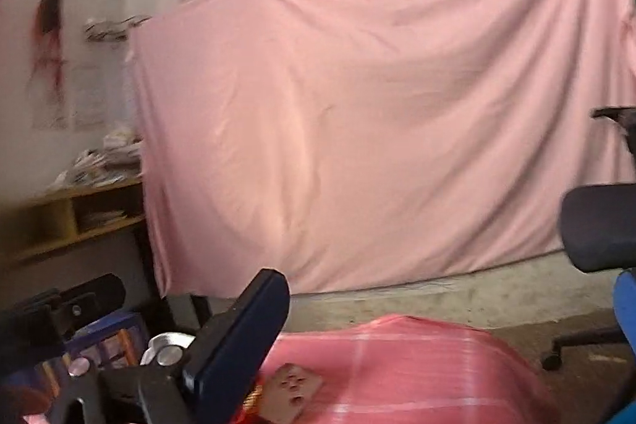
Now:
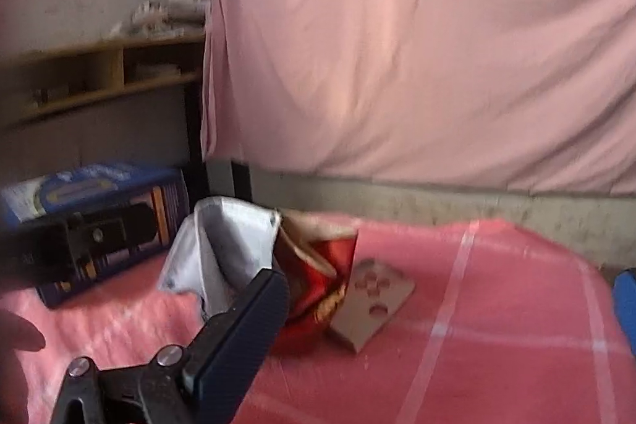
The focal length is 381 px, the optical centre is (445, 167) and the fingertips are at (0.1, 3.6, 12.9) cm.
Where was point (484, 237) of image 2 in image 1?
[379, 331]
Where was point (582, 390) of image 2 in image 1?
out of view
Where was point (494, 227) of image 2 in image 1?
[389, 321]
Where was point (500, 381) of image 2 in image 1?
out of view
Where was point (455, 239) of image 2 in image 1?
[356, 338]
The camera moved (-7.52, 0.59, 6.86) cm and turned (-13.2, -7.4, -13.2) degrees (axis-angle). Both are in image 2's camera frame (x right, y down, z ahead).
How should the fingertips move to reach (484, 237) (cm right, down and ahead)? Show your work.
Same point in image 1: (379, 331)
Lens distortion: too large to triangulate
Depth ≈ 30.9 cm
Right of the camera = (x - centre x) × depth / focal length = (484 - 445) × 30.9 / 381 = 3.2 cm
Down from the camera = (y - centre y) × depth / focal length = (237 - 167) × 30.9 / 381 = 5.7 cm
From the fingertips = (right, down, depth) - fingertips = (3.2, 5.7, 30.9) - (0.1, 3.6, 12.9) = (3.1, 2.1, 18.0) cm
Between the fingers? no
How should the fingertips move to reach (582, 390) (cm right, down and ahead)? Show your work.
Same point in image 1: out of view, so can't triangulate
Depth ≈ 16.7 cm
Right of the camera ≈ 7.3 cm
Down from the camera ≈ 11.8 cm
From the fingertips = (right, down, depth) - fingertips = (7.3, 11.8, 16.7) - (0.1, 3.6, 12.9) = (7.2, 8.2, 3.8) cm
Between the fingers? no
